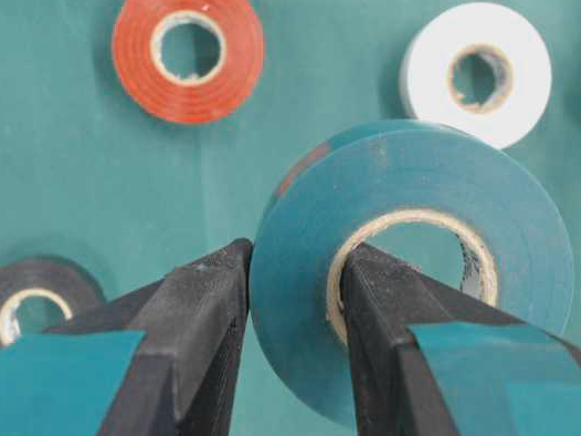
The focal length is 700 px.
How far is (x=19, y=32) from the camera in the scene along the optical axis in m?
0.361

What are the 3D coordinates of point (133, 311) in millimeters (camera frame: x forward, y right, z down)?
(106, -24, 14)

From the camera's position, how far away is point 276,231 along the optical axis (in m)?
0.132

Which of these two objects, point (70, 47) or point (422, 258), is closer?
point (70, 47)

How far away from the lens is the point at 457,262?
0.395 metres

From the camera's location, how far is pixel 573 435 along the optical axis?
2.60 inches

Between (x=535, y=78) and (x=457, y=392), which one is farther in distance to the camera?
(x=535, y=78)

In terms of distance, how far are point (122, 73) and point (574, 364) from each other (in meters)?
0.308

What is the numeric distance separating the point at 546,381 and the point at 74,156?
330 mm

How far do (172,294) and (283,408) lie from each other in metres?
0.298

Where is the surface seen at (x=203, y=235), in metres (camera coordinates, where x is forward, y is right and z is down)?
(0.380, -0.047, 0.009)

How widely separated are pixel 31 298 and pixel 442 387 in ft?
1.090

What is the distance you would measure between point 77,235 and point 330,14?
17.8 centimetres

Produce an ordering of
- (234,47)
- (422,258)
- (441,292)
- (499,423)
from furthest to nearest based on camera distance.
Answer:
(422,258) > (234,47) > (441,292) > (499,423)

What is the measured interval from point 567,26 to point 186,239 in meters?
0.240

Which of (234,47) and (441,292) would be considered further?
(234,47)

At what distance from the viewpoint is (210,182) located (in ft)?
1.239

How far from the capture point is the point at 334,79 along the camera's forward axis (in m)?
0.379

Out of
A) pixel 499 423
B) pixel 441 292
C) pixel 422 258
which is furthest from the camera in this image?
pixel 422 258

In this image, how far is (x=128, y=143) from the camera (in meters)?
0.372

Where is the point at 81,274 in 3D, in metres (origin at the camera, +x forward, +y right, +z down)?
(0.360, -0.107, 0.029)

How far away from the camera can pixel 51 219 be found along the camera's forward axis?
0.371 metres

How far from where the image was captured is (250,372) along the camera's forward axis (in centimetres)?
38.9
